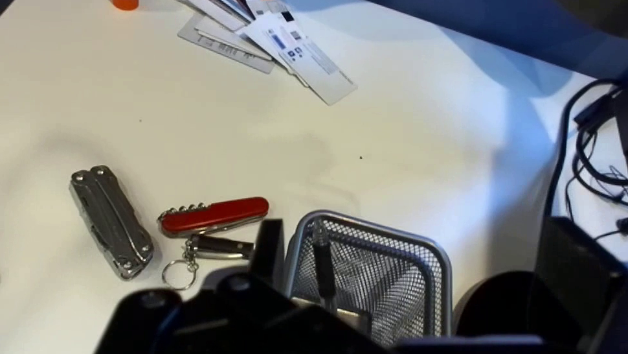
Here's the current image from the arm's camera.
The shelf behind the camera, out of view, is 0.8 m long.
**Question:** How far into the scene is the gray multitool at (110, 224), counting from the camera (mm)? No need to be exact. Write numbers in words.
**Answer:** Three hundred sixty-seven millimetres.

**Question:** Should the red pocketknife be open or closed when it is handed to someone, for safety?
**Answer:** Closed

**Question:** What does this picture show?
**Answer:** A robot gripper is above a white table holding a folded multitool, a red pocketknife, a small tool on a key ring, a metal container and some papers and cards.

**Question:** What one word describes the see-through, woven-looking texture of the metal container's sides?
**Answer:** Mesh

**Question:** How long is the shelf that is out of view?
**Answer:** 0.8 m

